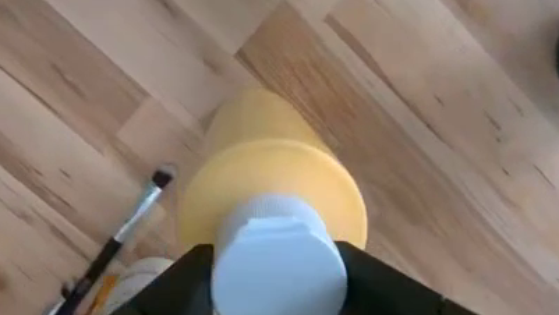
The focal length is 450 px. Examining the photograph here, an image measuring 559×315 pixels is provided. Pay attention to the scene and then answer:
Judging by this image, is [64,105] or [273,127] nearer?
[273,127]

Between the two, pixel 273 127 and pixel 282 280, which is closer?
pixel 282 280

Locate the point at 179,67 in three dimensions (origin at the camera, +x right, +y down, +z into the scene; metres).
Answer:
(-0.052, -0.047, 0.234)

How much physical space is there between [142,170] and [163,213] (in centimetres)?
2.7

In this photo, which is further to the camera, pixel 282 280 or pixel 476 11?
pixel 476 11

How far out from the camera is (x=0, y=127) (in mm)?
234

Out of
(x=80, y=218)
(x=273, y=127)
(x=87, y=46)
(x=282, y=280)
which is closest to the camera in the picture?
(x=282, y=280)

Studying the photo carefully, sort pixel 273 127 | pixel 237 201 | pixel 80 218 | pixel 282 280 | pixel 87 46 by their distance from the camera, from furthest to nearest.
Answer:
pixel 80 218 > pixel 87 46 > pixel 273 127 > pixel 237 201 > pixel 282 280

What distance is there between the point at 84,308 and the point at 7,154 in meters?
0.101

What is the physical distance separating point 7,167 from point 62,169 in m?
0.031

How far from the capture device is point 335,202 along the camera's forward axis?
0.112m

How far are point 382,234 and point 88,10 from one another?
7.85 inches

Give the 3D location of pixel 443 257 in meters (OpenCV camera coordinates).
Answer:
(0.095, 0.058, 0.268)

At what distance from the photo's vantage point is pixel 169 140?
0.242 m

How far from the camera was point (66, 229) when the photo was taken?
9.81 inches

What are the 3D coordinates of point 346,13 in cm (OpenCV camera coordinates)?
(3.3, -7.2, 23.4)

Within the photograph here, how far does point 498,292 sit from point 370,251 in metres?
0.082

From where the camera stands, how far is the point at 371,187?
0.840 feet

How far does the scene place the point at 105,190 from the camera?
24.5 cm

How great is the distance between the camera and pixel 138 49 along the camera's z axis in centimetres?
23.0

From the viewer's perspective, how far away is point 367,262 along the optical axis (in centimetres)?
9.3

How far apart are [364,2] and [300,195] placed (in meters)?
0.155

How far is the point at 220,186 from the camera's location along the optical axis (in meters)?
0.109
